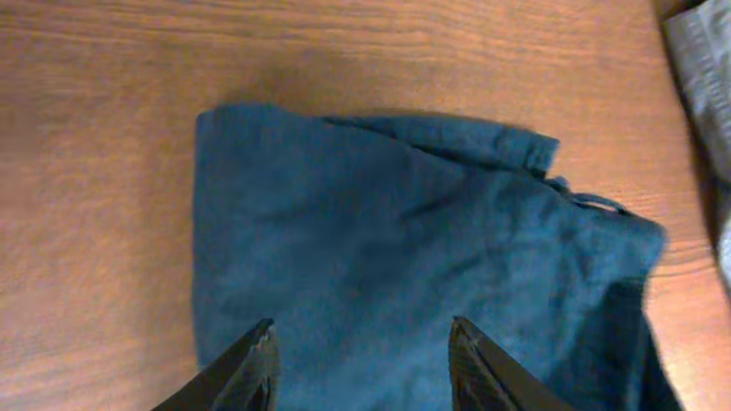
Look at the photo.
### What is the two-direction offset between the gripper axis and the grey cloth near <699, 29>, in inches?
10.3 inches to the right; 2.8 inches up

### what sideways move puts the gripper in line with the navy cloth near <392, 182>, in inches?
0.6 inches to the right

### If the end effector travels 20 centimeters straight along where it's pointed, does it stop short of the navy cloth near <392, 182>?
No

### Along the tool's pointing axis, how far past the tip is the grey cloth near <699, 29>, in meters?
0.250 meters

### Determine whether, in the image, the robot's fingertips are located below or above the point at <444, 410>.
Above

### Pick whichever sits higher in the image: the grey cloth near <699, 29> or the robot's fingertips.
The grey cloth near <699, 29>

